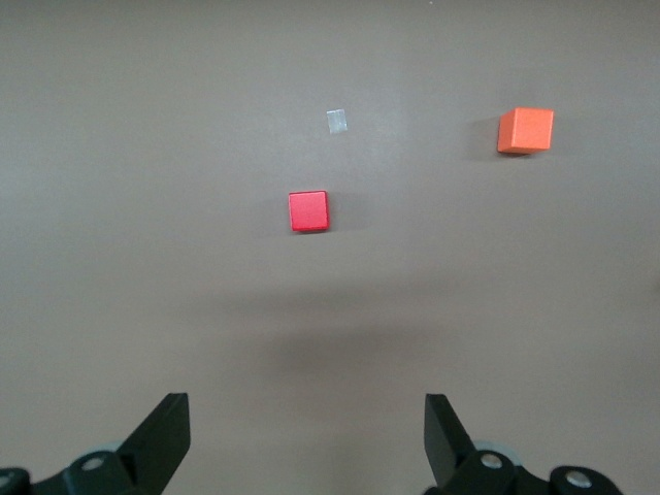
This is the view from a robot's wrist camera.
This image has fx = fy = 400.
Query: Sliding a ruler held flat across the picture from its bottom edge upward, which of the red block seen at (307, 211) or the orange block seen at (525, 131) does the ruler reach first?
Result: the red block
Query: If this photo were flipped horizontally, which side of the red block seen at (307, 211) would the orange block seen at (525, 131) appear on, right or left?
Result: left
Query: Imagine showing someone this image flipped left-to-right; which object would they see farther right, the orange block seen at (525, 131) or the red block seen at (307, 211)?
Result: the red block
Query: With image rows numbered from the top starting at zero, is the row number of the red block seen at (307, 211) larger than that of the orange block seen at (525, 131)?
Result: yes
